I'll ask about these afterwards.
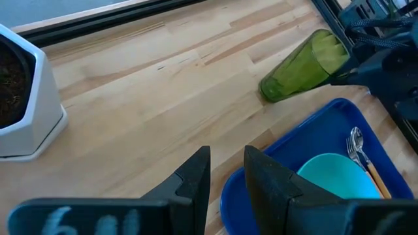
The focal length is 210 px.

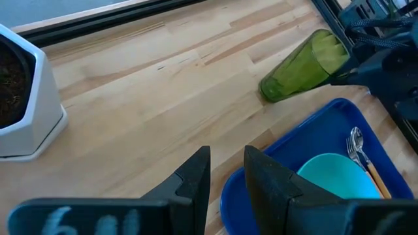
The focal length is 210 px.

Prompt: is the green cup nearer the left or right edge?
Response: right

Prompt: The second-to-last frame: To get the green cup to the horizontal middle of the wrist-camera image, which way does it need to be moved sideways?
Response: left

